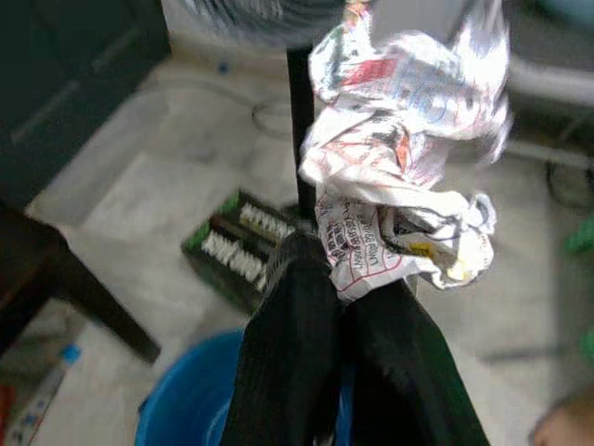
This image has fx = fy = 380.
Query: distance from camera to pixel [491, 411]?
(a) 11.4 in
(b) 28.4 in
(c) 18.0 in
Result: b
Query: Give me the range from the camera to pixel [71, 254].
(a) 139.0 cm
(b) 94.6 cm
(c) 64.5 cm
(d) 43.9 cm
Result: d
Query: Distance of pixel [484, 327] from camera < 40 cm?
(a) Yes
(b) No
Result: b
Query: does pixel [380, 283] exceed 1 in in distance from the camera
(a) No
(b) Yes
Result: b
